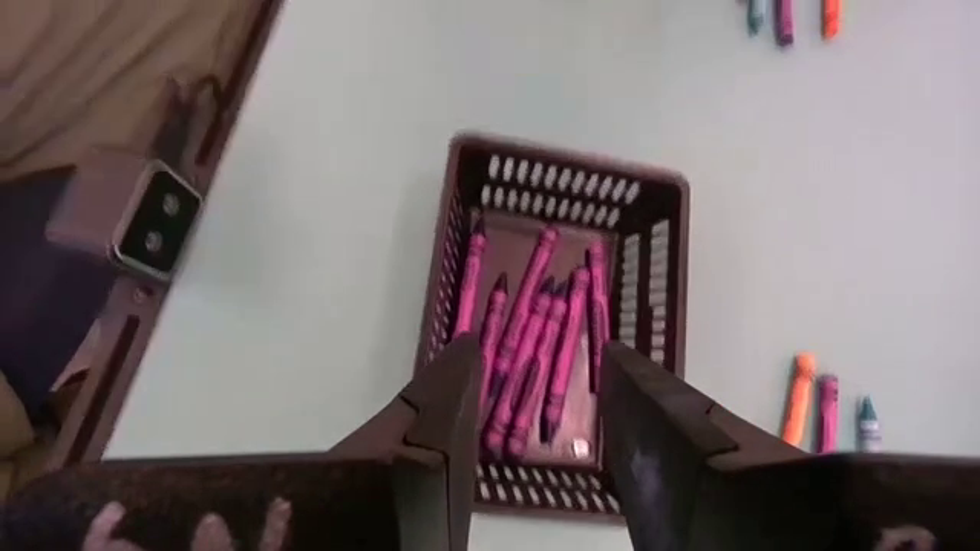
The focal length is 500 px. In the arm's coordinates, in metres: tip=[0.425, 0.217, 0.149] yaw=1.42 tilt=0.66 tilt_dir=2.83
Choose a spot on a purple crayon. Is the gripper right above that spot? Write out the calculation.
Purple crayon: at (553, 407)
Going straight down, the gripper lands at: (484, 402)
Error right in the image: about 0.034 m
Error up in the image: about -0.002 m
Image right, in the arm's axes = (cos(yaw), sin(yaw)) = (cos(1.42), sin(1.42)) = (0.150, 0.989)
Image up, in the arm's axes = (-sin(yaw), cos(yaw)) = (-0.989, 0.150)
Move = error right * image right + error up * image up = 0.034 * (0.150, 0.989) + (-0.002) * (-0.989, 0.150) = (0.007, 0.033) m
New position = tip + move = (0.425, 0.217) + (0.007, 0.033) = (0.432, 0.250) m
Distance to move = sqrt(0.007^2 + 0.033^2) = 0.034 m
Lined up (within 0.02 m)? 0.034 >= 0.02, so no
